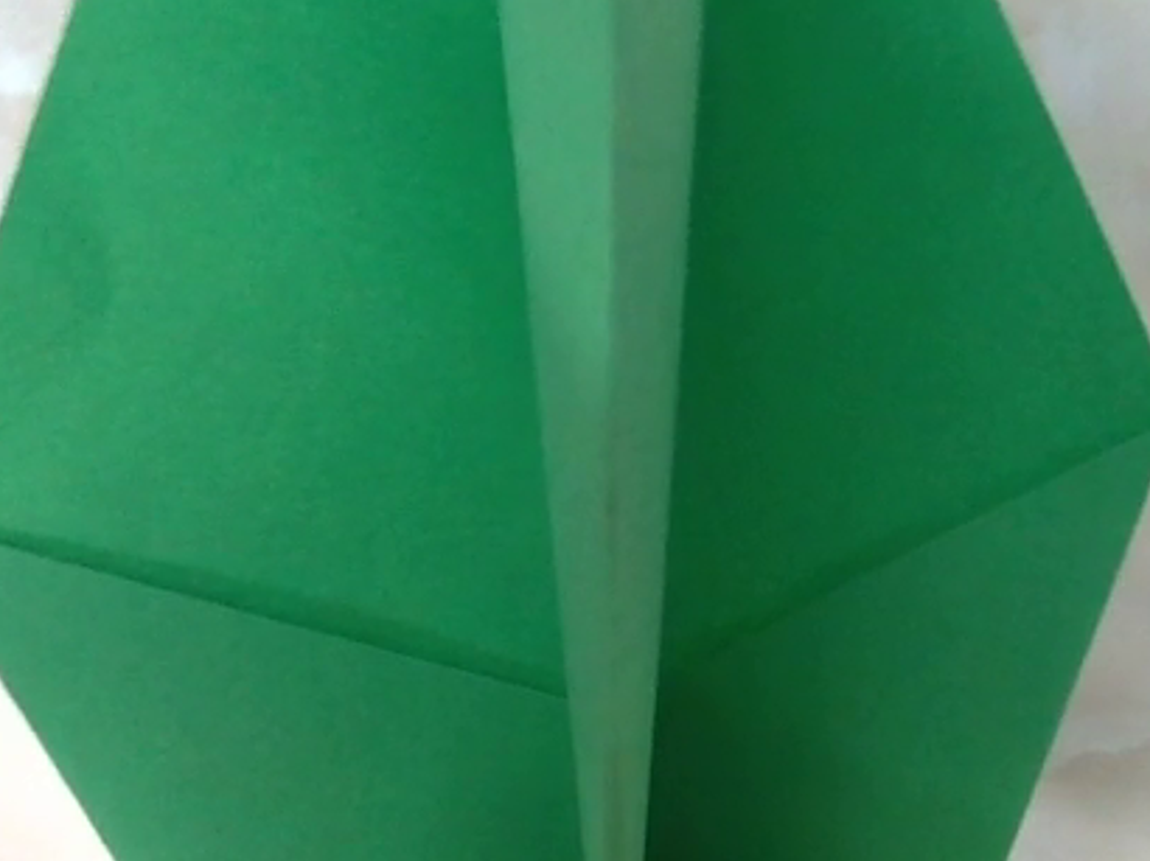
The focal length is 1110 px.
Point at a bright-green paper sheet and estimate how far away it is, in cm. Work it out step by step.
Pixel: (368, 382)
Opposite edges: (2, 226), (1099, 606)
Span in the image = sqrt((1099 - 2)^2 + (606 - 226)^2) = 1161 px
True span: about 9.4 cm
Depth = focal length * true span / span in the image = 1110 * 9.4 / 1161 = 9.0 cm
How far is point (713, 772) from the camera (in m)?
0.090
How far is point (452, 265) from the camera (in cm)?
8.5
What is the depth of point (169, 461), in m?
0.089
